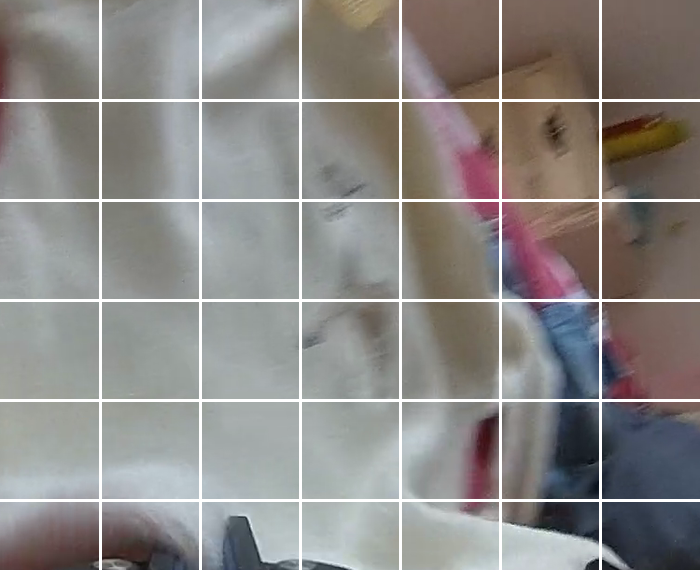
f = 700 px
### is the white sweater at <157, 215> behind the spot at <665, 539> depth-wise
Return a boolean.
false

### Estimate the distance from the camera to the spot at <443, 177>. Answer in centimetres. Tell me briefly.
The depth at the spot at <443, 177> is 52.1 cm.

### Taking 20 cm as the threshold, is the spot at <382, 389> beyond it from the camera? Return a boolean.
true

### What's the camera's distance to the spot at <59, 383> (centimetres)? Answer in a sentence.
Looking through the camera, the spot at <59, 383> is about 22.2 cm away.

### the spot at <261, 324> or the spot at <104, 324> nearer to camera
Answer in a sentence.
From the camera's viewpoint, the closer of the spot at <261, 324> and the spot at <104, 324> is the spot at <104, 324>.

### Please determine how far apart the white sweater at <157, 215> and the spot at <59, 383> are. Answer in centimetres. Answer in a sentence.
The real-world distance between the white sweater at <157, 215> and the spot at <59, 383> is approximately 8.7 cm.

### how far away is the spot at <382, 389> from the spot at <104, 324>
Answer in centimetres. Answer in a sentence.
The distance separating the spot at <104, 324> and the spot at <382, 389> is roughly 21.2 cm.

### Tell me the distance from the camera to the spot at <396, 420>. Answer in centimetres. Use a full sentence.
The distance from the camera to the spot at <396, 420> comes out to 42.6 cm.

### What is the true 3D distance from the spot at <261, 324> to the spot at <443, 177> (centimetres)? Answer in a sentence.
The straight-line distance between the spot at <261, 324> and the spot at <443, 177> is 24.1 cm.

